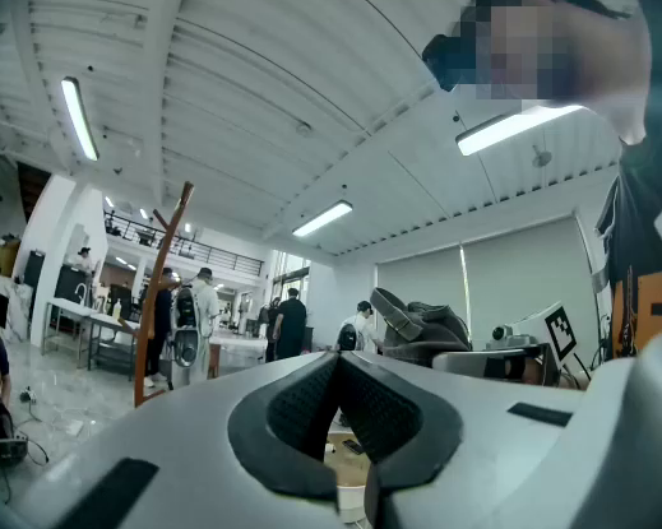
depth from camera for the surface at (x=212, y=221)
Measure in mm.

Roughly 3177 mm.

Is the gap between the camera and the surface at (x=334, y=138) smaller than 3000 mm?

Yes.

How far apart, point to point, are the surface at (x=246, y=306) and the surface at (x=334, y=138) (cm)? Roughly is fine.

Roughly 514 cm.

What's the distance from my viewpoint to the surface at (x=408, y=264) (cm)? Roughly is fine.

Roughly 344 cm.

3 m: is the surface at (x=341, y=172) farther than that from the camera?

No.

